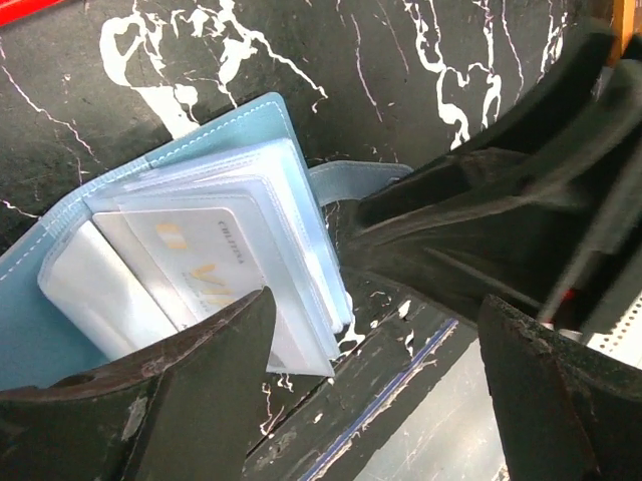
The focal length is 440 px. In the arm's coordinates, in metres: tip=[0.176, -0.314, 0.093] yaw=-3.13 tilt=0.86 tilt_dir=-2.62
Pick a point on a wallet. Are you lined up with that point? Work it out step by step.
Wallet: pixel (25, 346)
Going straight down, the gripper lands at: (253, 225)
Gap right in the image: about -0.091 m
Gap up in the image: about -0.014 m
Image right, in the arm's axes = (cos(yaw), sin(yaw)) = (cos(-3.13), sin(-3.13)) = (-1.000, -0.012)
Image up, in the arm's axes = (-sin(yaw), cos(yaw)) = (0.012, -1.000)
Move = gap right * image right + gap up * image up = -0.091 * (-1.000, -0.012) + (-0.014) * (0.012, -1.000) = (0.091, 0.015) m
New position = tip + move = (0.176, -0.314) + (0.091, 0.015) = (0.267, -0.299) m
Length of the move = sqrt(0.091^2 + 0.015^2) = 0.092 m
Lined up (within 0.02 m)? 0.092 >= 0.02, so no
